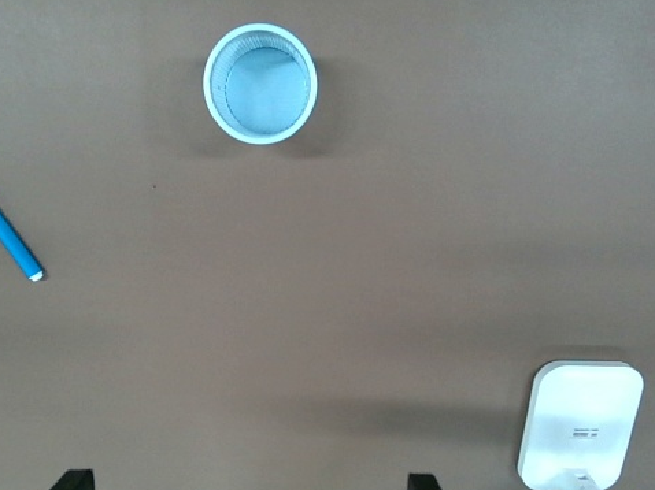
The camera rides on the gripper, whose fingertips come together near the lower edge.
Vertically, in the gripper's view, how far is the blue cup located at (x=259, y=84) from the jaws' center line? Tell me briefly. Estimate: 21.8 cm up.
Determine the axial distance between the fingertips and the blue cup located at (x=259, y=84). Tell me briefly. About 36.8 cm along the axis.
